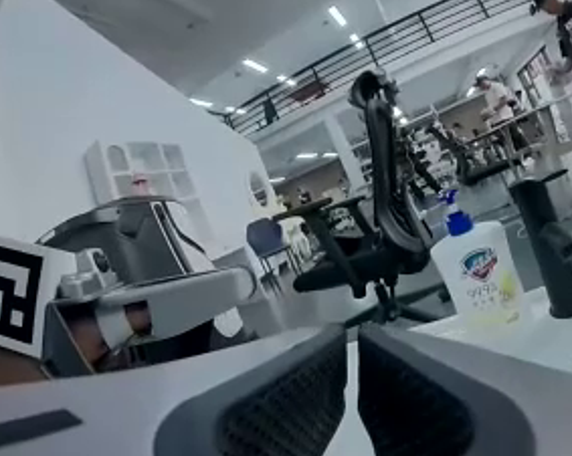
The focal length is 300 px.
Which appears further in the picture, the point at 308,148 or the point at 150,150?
the point at 308,148

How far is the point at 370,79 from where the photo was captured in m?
1.10

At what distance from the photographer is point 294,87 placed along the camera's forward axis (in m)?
6.11

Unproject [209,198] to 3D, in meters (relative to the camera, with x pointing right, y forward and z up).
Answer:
(-0.900, 3.594, 0.328)

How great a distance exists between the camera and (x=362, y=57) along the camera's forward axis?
5379 millimetres

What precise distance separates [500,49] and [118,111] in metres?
6.58

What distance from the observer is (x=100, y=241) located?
1247mm

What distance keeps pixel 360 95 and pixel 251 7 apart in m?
5.92

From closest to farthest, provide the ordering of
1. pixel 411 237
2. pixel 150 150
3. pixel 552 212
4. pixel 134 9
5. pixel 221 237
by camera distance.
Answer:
pixel 552 212
pixel 411 237
pixel 150 150
pixel 221 237
pixel 134 9

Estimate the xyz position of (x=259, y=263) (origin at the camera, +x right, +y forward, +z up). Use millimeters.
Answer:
(-308, 3639, -413)

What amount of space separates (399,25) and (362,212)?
5.41 meters

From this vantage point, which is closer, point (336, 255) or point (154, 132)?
point (336, 255)

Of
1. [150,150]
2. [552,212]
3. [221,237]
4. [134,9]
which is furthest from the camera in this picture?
[134,9]

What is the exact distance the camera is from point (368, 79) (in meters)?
1.10

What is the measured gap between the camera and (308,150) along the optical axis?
20.642 feet

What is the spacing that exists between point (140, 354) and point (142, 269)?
121.6cm

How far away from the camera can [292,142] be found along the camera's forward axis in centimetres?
629.9

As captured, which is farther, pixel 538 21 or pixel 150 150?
pixel 538 21

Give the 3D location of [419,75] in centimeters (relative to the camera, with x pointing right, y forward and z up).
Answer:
(250.5, 497.8, 292.2)

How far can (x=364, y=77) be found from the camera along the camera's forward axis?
3.591 ft

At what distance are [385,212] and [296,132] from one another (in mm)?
5358

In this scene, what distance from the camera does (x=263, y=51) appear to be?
594.4 centimetres

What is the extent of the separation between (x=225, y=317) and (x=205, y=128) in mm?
3087
